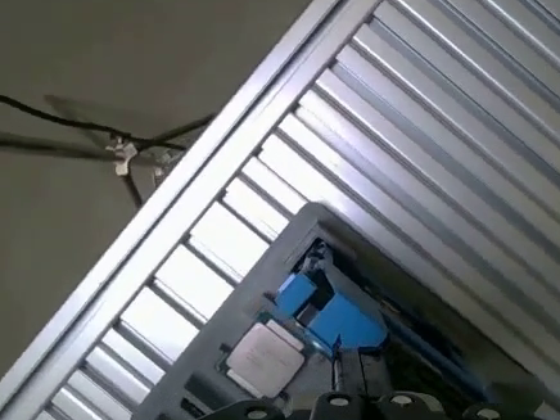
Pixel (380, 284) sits 35 cm from the camera.
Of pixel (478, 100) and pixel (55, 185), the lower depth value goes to pixel (478, 100).
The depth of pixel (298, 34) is 35 cm.
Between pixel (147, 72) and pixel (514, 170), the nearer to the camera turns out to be pixel (514, 170).
